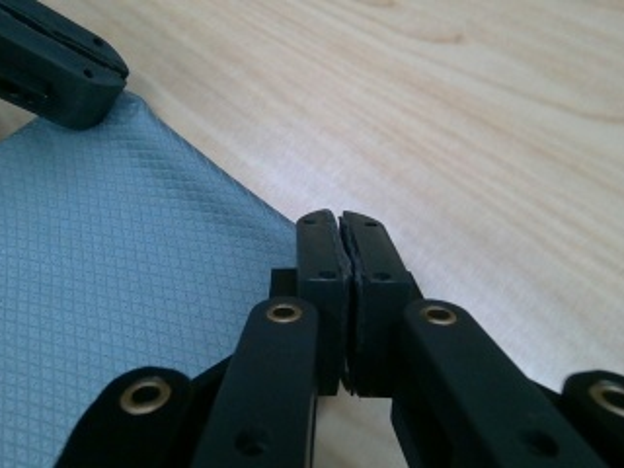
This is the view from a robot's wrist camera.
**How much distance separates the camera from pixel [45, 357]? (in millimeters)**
111 millimeters.

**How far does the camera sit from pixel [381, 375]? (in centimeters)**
7.6 centimeters.

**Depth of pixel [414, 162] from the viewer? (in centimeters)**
14.0 centimeters.

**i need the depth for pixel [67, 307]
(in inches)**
4.6 inches.

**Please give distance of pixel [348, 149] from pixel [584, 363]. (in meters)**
0.091 meters.

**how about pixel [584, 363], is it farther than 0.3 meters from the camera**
No.

